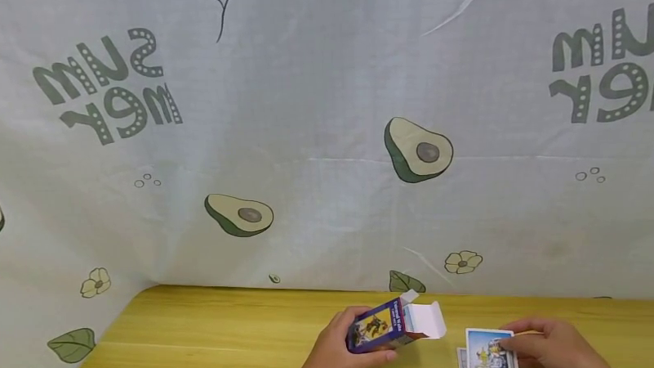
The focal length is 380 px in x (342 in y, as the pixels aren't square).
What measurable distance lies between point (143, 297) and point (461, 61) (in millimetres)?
640

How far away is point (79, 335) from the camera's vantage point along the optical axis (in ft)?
1.78

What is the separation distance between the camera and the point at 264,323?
0.59 m

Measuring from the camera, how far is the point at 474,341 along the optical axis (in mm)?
488

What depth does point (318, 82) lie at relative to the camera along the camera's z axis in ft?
1.54

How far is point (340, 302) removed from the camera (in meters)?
0.64

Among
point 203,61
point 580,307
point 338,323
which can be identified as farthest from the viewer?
point 580,307

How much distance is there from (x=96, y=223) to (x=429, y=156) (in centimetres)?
47.2

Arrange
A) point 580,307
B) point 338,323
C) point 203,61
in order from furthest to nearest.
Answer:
1. point 580,307
2. point 338,323
3. point 203,61

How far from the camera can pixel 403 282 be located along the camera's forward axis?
2.049 feet

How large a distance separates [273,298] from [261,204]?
206mm

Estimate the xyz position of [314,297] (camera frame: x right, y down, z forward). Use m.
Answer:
(-0.022, 0.220, 0.646)

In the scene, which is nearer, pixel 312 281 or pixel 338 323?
pixel 338 323

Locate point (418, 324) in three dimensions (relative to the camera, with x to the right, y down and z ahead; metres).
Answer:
(0.118, 0.199, 0.474)

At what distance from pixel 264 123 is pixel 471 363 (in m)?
0.43

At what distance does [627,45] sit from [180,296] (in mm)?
727

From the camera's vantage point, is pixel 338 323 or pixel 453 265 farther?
pixel 453 265

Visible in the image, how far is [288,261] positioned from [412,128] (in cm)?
31.0

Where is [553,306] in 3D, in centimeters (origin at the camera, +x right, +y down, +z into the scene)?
(35.5, 21.3, 57.9)

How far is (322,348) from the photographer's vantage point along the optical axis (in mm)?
479

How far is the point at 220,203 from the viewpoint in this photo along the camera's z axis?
1.784 feet

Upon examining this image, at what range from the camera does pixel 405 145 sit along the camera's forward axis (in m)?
0.49
